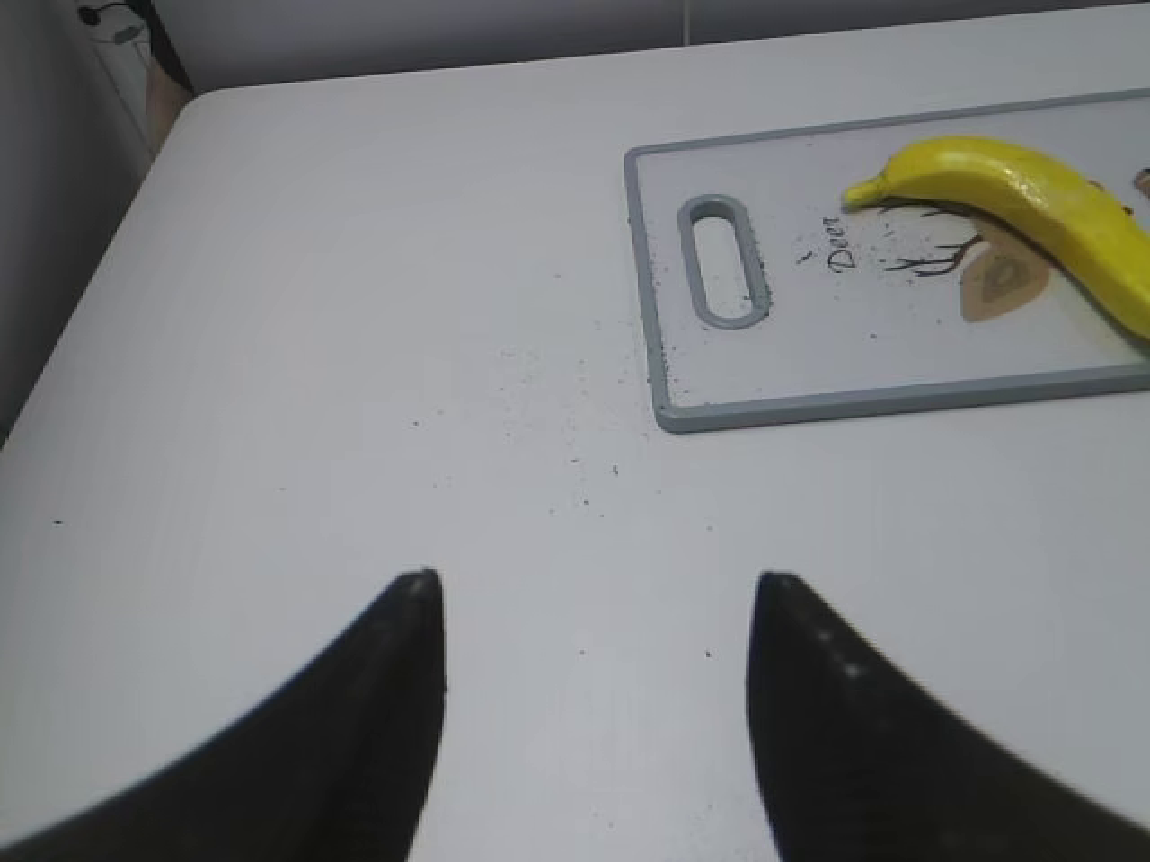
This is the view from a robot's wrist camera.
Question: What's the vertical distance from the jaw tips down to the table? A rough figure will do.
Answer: 9 in

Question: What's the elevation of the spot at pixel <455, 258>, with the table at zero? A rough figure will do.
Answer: 0 in

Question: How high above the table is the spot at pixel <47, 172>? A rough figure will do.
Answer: 1 in

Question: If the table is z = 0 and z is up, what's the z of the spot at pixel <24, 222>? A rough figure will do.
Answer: 1 in

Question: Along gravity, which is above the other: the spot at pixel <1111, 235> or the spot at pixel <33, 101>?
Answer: The spot at pixel <33, 101>

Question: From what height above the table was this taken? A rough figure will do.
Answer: 13 in

